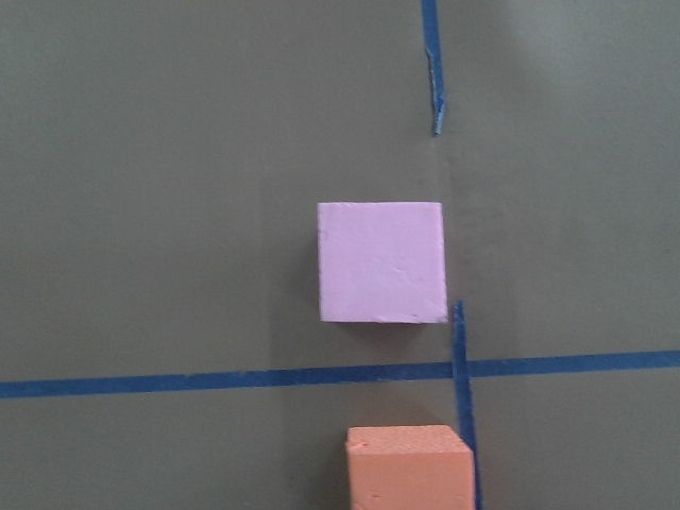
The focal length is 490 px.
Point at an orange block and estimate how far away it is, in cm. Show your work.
Pixel: (405, 468)
Endpoints: (349, 467), (473, 467)
Apparent size = 473 - 349 = 124 px
True size: about 5.9 cm
Distance from the camera = focal length * true size / apparent size = 490 * 5.9 / 124 = 23.3 cm
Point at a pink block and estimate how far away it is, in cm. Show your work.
Pixel: (380, 249)
Endpoints: (318, 263), (443, 262)
Apparent size = sqrt((443 - 318)^2 + (263 - 262)^2) = 125 px
True size: about 6.2 cm
Distance from the camera = focal length * true size / apparent size = 490 * 6.2 / 125 = 24.3 cm
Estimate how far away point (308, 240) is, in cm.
30.8
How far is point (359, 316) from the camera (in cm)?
24.4
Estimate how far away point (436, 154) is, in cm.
31.3
